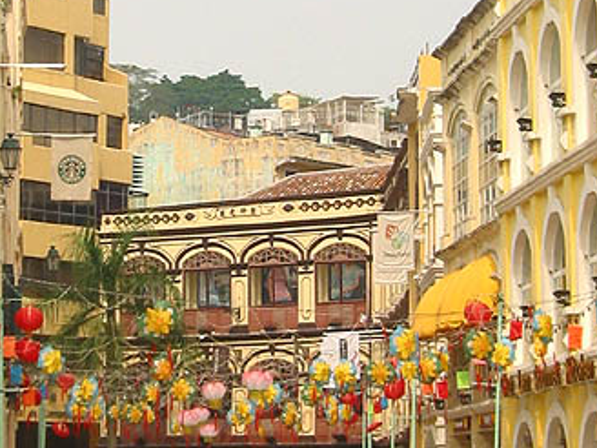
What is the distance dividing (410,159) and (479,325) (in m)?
17.9

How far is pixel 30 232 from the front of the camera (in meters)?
64.3

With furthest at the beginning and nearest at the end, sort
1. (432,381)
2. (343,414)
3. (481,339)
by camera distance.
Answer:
(343,414), (432,381), (481,339)

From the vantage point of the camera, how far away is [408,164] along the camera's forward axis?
5243cm

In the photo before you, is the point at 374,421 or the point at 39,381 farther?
the point at 374,421

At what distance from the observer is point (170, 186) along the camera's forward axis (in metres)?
79.8

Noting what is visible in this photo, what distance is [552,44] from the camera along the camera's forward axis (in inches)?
1317

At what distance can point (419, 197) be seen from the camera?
161 ft

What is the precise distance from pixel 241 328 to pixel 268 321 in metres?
1.00

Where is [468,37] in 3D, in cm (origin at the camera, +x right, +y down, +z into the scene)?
(359, -394, 4035)

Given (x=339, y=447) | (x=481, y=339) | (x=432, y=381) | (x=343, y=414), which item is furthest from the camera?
(x=339, y=447)

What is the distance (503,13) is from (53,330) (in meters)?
28.0

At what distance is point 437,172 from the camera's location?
44.2 metres

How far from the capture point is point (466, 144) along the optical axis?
41319mm

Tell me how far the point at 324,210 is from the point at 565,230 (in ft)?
110

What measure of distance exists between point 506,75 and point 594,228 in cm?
587

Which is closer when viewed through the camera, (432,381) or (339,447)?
(432,381)

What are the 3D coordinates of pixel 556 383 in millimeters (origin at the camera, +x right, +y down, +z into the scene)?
(4207, 2609, 31138)

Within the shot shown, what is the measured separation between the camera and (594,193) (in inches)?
1201

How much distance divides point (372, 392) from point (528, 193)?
20.1 meters

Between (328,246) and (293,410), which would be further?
(328,246)

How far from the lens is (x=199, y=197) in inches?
3138

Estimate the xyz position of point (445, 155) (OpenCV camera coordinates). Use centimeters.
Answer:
(333, -155, 4333)
